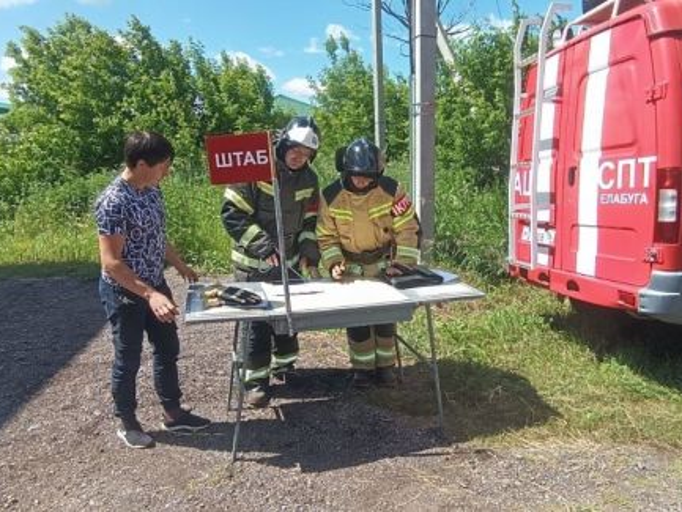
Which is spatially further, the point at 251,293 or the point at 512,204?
the point at 512,204

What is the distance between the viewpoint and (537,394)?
14.5 ft

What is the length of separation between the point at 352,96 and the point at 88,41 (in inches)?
247

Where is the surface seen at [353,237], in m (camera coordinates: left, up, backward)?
(-0.08, 0.12, -4.39)

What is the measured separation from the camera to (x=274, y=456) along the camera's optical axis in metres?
3.72

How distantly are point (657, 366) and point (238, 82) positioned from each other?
13.6 meters

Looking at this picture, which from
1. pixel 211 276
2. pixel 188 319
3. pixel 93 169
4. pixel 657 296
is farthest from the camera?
pixel 93 169

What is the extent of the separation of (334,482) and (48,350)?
11.2 ft

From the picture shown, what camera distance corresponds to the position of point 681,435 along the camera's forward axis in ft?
12.5

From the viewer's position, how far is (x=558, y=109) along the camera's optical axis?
5.06m

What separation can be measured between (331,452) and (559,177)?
102 inches

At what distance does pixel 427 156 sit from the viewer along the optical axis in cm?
639

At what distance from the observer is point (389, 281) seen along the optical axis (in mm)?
4155

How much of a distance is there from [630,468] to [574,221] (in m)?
1.89

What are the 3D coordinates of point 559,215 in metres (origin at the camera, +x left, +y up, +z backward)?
(-1.56, 0.29, -5.03)

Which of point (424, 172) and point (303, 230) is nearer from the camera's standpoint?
point (303, 230)

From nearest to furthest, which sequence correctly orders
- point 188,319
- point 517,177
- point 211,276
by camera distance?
point 188,319 < point 517,177 < point 211,276

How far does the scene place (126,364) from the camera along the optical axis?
372 cm

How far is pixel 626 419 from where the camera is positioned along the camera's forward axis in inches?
159

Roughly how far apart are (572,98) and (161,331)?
3145 mm

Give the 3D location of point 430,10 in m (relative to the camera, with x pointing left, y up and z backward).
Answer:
(-0.78, 2.12, -6.14)

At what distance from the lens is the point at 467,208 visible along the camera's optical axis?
7.97 meters

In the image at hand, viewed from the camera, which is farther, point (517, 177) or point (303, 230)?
point (517, 177)
